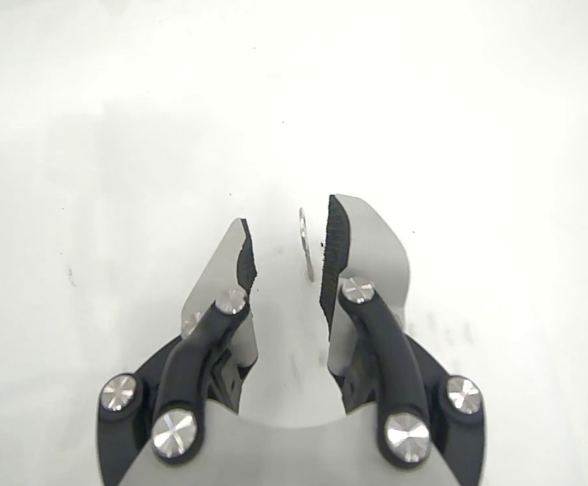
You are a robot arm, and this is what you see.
**Question:** Please report the distance between the lens and the point at (45, 36). (in inches)
**Answer:** roughly 6.4 in

**Question:** The point at (571, 160) to the point at (45, 36), how far? (in inches)
**Answer:** roughly 12.8 in

**Question:** Which sits further from the lens, the point at (472, 120) or the point at (177, 240)?
**Answer:** the point at (472, 120)

